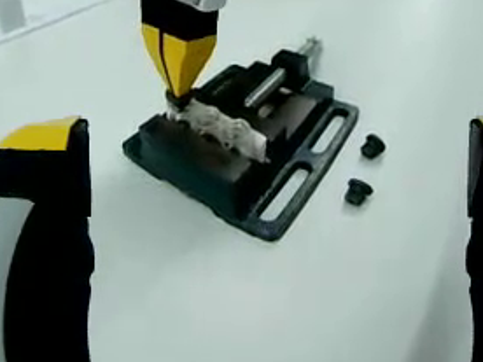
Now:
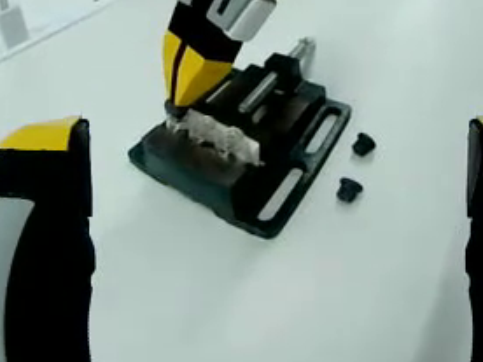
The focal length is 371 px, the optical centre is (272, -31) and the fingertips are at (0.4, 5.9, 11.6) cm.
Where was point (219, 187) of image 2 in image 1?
[221, 184]
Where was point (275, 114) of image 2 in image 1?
[280, 112]
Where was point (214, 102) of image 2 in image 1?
[218, 95]
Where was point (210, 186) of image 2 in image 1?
[211, 182]
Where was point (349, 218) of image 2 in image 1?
[357, 220]
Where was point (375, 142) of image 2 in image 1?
[385, 144]
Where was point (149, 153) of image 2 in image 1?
[146, 143]
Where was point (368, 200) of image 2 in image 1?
[377, 202]
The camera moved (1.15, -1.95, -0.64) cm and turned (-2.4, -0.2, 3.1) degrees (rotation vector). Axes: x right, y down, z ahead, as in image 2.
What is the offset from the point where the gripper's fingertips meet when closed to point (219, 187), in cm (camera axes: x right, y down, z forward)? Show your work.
Match in image 1: (221, 184)
Lens distortion: too large to triangulate
Estimated depth ≈ 20.0 cm
Right of the camera ≈ -3.3 cm
Down from the camera ≈ 13.6 cm
From the fingertips = (right, down, depth) − fingertips = (-3.3, 13.6, 20.0) − (0.4, 5.9, 11.6) = (-3.7, 7.7, 8.4) cm
Between the fingers? no
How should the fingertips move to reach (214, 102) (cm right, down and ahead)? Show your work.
Match in image 1: (218, 95)
Lens distortion: small
With the camera's turn undone = (218, 95) rotated by (2.4, 0.2, -3.1) degrees = (226, 80)
Disparity in y = 80 − 102 = -22 px
Pixels from centre = 80 − (-31) = 111 px
Depth = (focal length × move down − pixels from centre × move ahead) ÷ disparity = (371 × (-1.95) − 111 × (-0.64)) ÷ (-22) = (-723.45 − (-71.04)) ÷ (-22) = -652.41 ÷ (-22) = 29.7 cm
Right of the camera ≈ -4.9 cm
Down from the camera ≈ 11.3 cm
From the fingertips = (right, down, depth) − fingertips = (-4.9, 11.3, 29.7) − (0.4, 5.9, 11.6) = (-5.3, 5.4, 18.1) cm
Between the fingers? no
